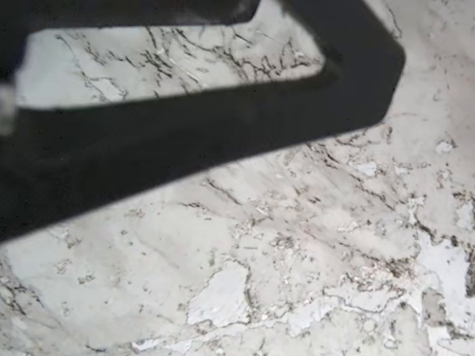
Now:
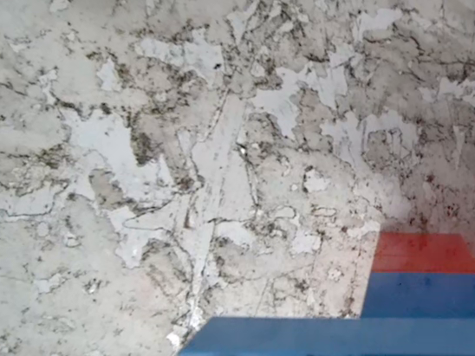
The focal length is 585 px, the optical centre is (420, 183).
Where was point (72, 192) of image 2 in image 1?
[404, 301]
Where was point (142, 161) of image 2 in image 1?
[470, 294]
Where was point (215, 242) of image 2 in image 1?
out of view
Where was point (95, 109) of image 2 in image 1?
[446, 239]
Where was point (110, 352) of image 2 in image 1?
out of view
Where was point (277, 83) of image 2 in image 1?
out of view
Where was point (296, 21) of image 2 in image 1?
out of view
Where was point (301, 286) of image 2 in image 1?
out of view
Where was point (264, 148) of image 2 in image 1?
out of view
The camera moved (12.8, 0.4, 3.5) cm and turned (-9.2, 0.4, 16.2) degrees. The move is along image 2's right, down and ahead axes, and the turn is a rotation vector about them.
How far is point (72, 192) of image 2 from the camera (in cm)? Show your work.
In image 1: (404, 301)
Lens distortion: small, but non-square pixels can throw off triangulation
Depth by eye ≈ 21.6 cm
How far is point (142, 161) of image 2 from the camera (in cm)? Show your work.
In image 1: (470, 294)
Lens distortion: small, but non-square pixels can throw off triangulation
Depth by eye ≈ 21.5 cm
